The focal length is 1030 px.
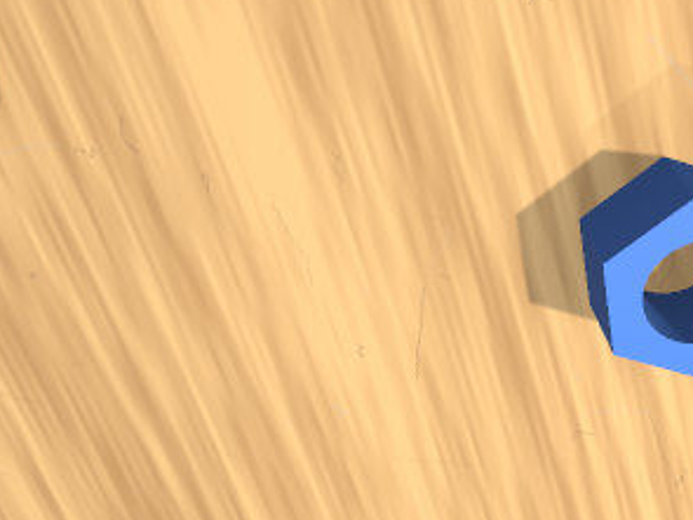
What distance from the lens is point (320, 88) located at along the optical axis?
210mm

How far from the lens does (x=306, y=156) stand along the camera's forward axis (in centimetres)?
21.7

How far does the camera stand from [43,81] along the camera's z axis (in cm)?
20.7

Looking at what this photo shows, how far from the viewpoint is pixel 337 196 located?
222mm
